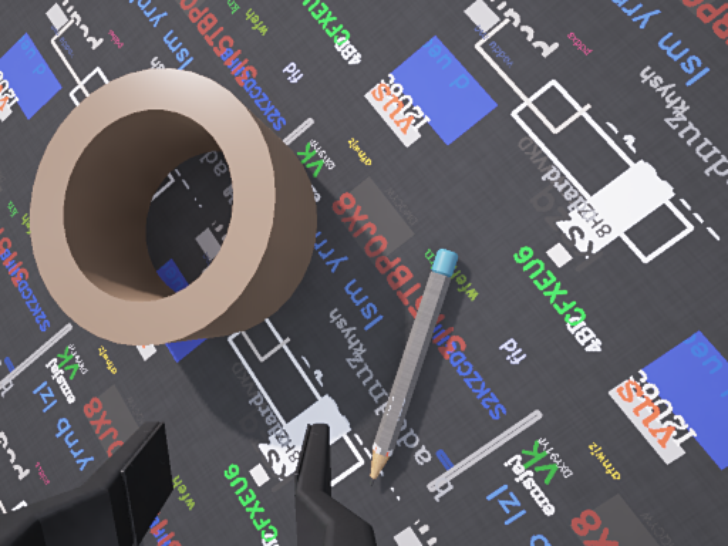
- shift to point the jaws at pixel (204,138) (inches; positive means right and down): [-1.5, -3.8]
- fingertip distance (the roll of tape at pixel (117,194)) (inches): 5.5
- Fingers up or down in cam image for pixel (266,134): up
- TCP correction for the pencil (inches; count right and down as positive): [2.2, -0.2]
